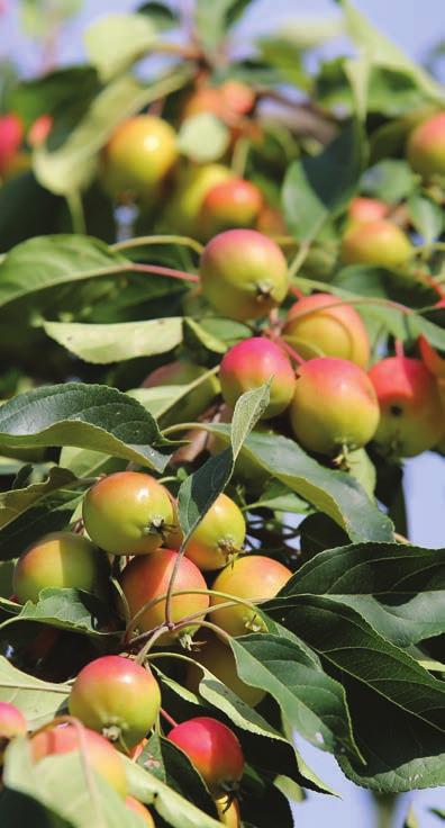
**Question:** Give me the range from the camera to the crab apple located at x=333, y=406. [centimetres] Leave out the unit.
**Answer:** 58.6

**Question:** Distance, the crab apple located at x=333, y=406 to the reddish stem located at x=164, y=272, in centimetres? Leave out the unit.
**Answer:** 13.8

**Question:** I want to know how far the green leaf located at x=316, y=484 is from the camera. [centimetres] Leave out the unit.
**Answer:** 56.1

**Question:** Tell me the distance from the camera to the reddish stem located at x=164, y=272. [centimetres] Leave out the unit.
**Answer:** 69.9

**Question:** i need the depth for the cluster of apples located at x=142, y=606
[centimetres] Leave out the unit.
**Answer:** 51.8

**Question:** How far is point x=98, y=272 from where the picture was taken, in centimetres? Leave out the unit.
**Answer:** 71.8

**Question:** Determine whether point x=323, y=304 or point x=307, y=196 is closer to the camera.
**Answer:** point x=323, y=304

